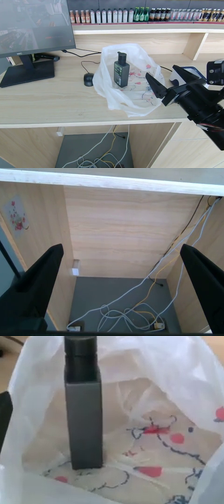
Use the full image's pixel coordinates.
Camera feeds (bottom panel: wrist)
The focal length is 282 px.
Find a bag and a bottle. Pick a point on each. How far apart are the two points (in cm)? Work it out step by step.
Bag: at (208, 412), depth: about 32.9 cm
Bottle: at (83, 404), depth: about 26.7 cm
Gap across the image: about 14.2 cm
Depth gap = 32.9 - 26.7 = 6.2 cm
Total distance = sqrt(gap across the image^2 + depth gap^2) = sqrt(14.2^2 + 6.2^2) = 15.5 cm
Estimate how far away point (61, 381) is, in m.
0.39
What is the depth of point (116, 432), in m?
0.36
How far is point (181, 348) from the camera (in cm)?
33.3
